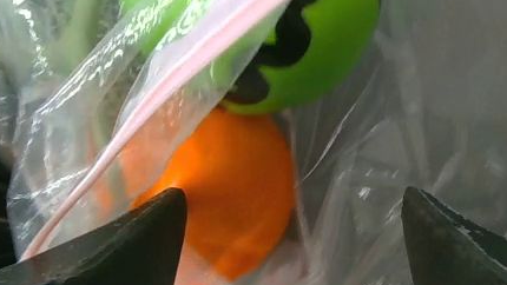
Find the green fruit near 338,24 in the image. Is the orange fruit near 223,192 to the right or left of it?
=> Left
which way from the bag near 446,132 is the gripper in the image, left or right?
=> Left
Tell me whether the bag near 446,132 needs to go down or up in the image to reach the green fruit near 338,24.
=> Up
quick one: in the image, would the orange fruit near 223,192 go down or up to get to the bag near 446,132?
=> Up
